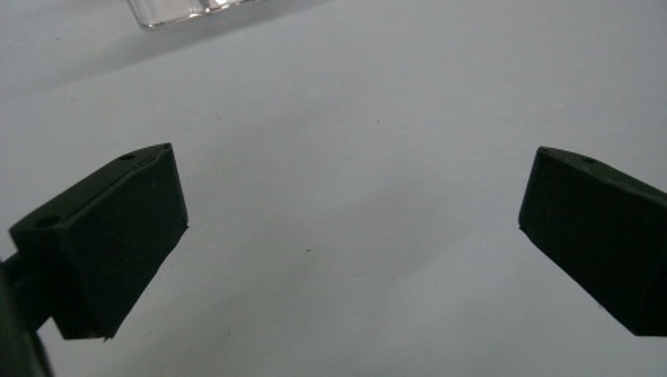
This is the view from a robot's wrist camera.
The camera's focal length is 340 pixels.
How far does the camera sit from the point at (438, 101), in millimetres? Answer in a sentence. The distance between the lens and the point at (438, 101) is 209 mm.
What's the depth of the point at (27, 60) in this frame, in millimetres? Answer in a sentence. The point at (27, 60) is at a depth of 192 mm.
how far is the point at (27, 60) from the point at (633, 57) in real life
In millimetres, please. Answer in a sentence. Between the point at (633, 57) and the point at (27, 60), the distance is 395 mm.
Determine whether the point at (293, 139) is positioned farther from the camera than the point at (367, 258). Yep.
